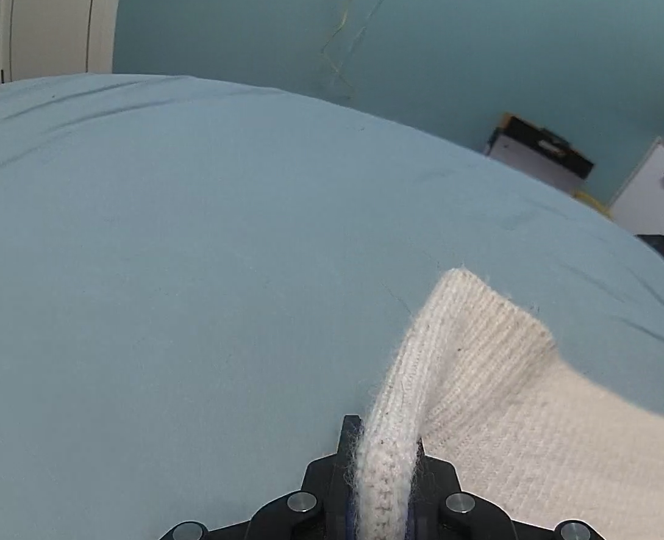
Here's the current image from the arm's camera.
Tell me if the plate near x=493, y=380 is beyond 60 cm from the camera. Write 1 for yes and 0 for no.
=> This image doesn't seem to have a plate in it.
How much distance separates the camera from point x=511, y=91 (cm)? A rough figure will do.
=> 122 cm
Estimate the real-world distance between point x=219, y=237 and the bed near x=161, y=302. In cm, please. A rough figure will do.
=> 9 cm
